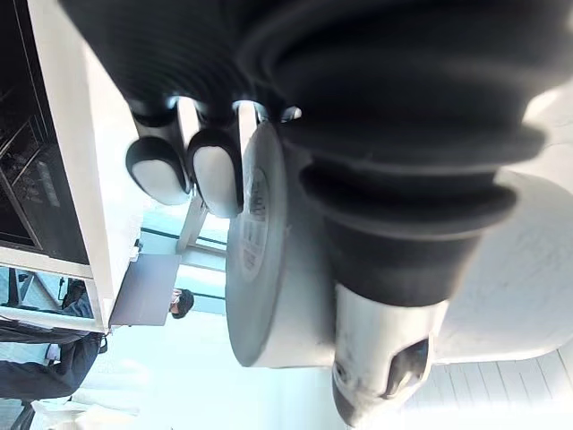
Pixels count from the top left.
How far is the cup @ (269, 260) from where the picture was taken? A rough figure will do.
0.09 meters.
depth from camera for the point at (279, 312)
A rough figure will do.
0.09 meters.
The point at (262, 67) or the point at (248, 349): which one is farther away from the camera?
The point at (248, 349).
